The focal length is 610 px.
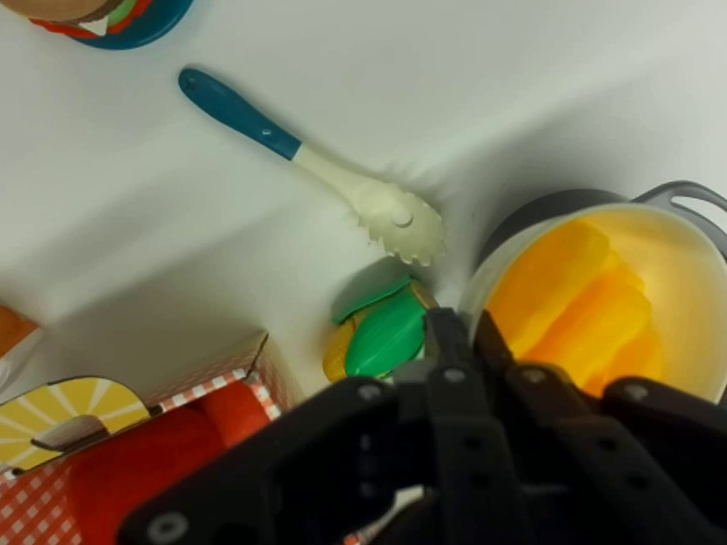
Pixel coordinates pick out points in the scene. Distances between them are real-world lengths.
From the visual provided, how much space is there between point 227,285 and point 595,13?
0.248m

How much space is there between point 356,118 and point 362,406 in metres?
0.242

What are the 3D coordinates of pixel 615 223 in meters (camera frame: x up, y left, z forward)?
(0.015, -0.076, 0.188)

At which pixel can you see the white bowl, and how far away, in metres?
(694, 304), 0.192 metres

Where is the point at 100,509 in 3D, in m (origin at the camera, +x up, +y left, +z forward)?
(-0.113, 0.126, 0.288)

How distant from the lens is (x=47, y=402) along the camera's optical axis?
0.262 metres

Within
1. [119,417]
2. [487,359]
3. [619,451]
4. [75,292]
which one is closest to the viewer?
[619,451]

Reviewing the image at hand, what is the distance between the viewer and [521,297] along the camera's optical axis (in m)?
0.186

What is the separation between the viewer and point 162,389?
34.4 centimetres

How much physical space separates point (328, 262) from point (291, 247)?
0.023 meters

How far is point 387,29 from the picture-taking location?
0.316m

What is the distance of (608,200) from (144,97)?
253 mm

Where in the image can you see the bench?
[599, 95]

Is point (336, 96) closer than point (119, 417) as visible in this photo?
No

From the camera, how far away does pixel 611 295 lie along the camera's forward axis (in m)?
0.193

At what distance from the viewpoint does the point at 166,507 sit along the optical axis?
89mm

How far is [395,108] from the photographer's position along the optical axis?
33.0 cm

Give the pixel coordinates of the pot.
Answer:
(542,210)

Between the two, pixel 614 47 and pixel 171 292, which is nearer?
pixel 614 47

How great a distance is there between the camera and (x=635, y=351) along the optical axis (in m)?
0.194
